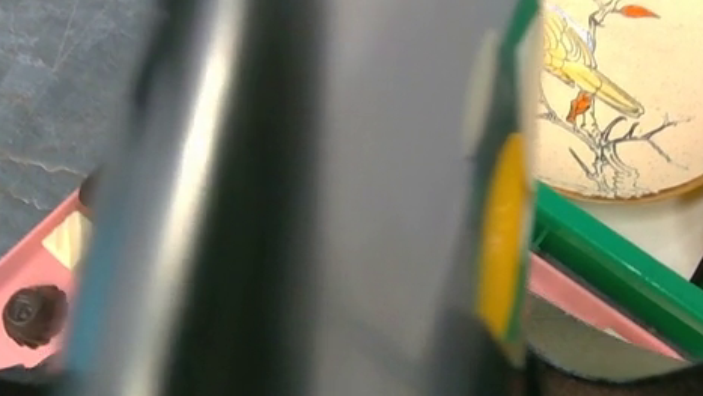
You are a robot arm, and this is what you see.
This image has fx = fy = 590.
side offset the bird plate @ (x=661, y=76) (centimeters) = right 16.7
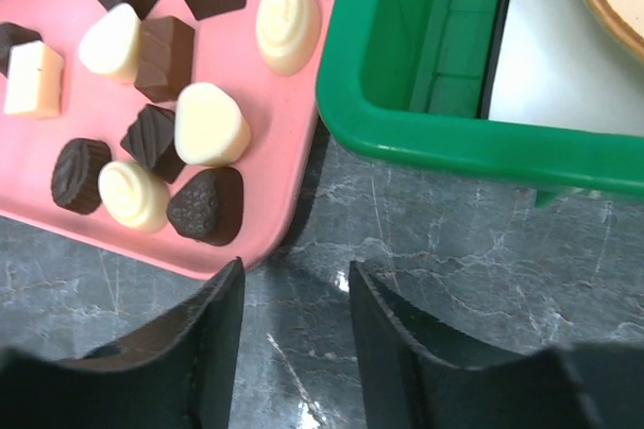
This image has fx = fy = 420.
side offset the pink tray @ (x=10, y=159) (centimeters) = left 15.7
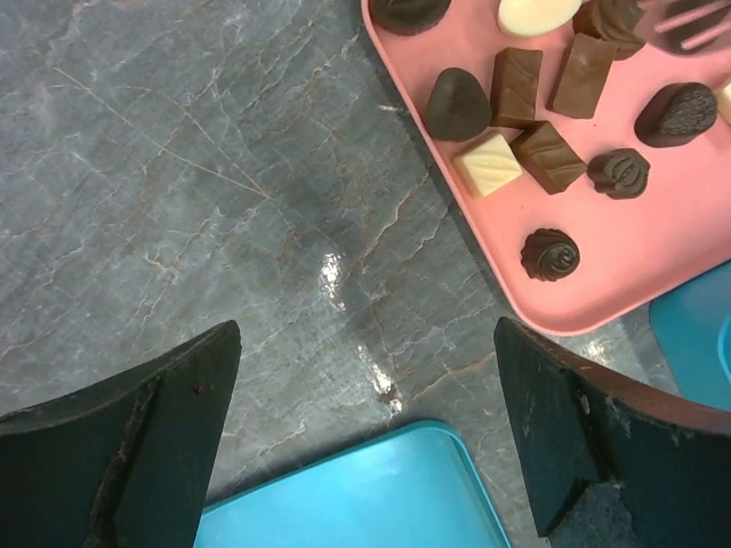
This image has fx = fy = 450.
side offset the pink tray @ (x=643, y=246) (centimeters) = right 15.0
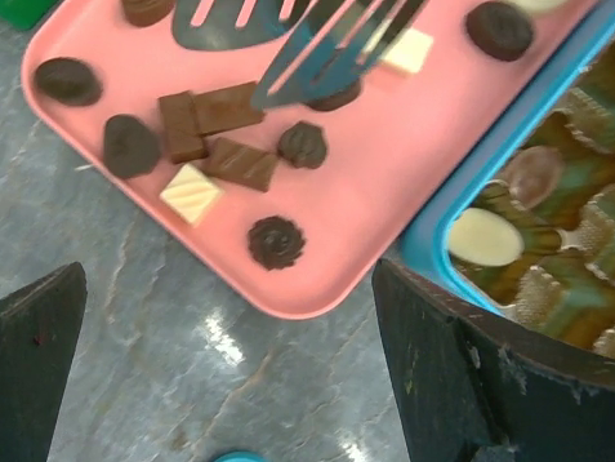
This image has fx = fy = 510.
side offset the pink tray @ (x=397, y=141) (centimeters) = right 9.0
